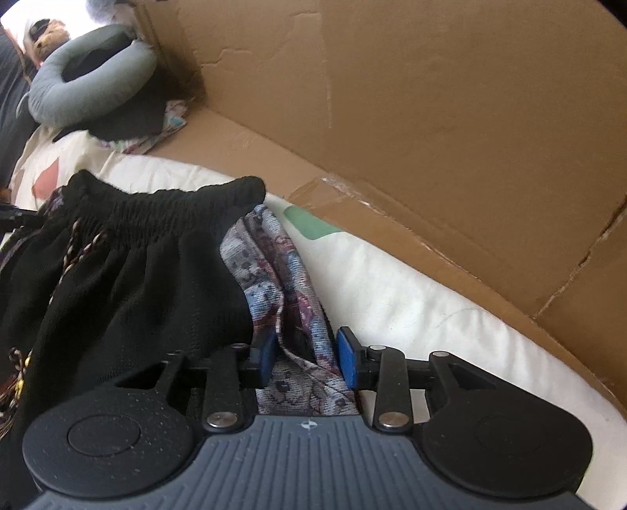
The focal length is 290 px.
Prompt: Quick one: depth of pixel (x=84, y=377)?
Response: Roughly 13.5 centimeters.

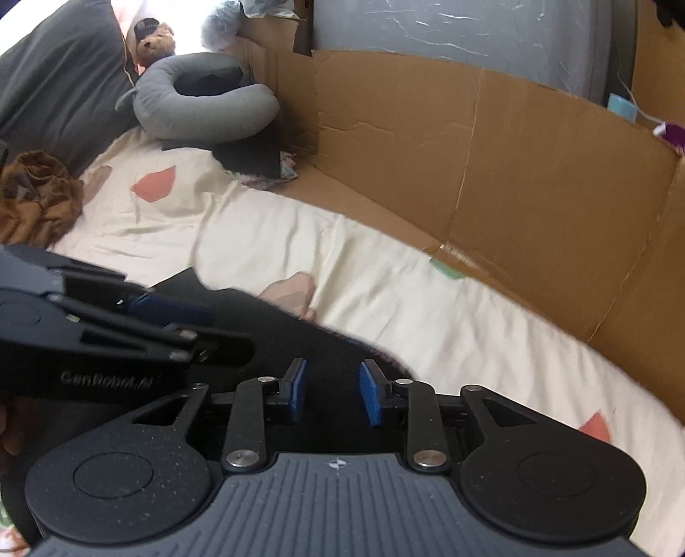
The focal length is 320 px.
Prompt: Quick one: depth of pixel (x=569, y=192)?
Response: Roughly 22.0 centimeters.

